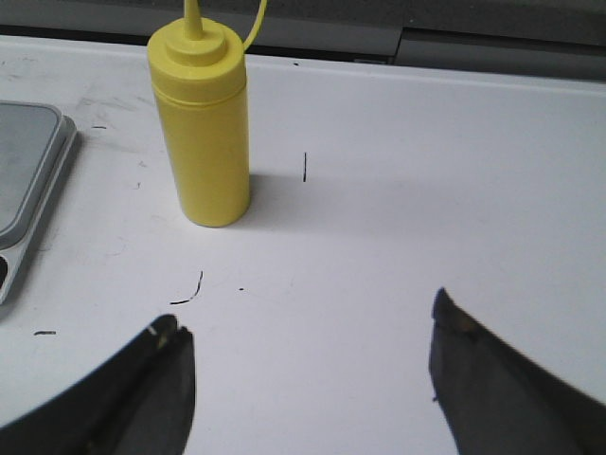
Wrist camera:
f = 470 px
Which of these two is further from the camera: the spot at pixel [340, 81], the spot at pixel [131, 284]?
[A] the spot at pixel [340, 81] [B] the spot at pixel [131, 284]
[A]
Measure the straight-line distance from the spot at pixel [112, 341] to the spot at pixel [340, 81].
[A] 17.9cm [B] 36.3cm [C] 73.4cm
[B]
Find the depth of the spot at pixel [183, 38].
[A] 28.3cm [B] 68.7cm [C] 18.1cm [D] 44.1cm
[A]
Depth of the spot at pixel [172, 64] from the viewer?
[A] 46.9cm [B] 28.3cm
[B]
Any idea how far the spot at pixel [131, 284] is from the spot at pixel [172, 64]?
[A] 18.4cm [B] 4.9cm [C] 2.5cm [D] 9.5cm
[A]
distance from camera to the spot at pixel [112, 341]?
[A] 65.4cm [B] 35.1cm
[B]
Give the depth of the spot at pixel [445, 61] relative to the camera.
[A] 28.4cm [B] 14.3cm [C] 56.5cm
[C]
camera to the spot at pixel [46, 138] distance pls
[A] 28.6cm [B] 40.7cm
[B]
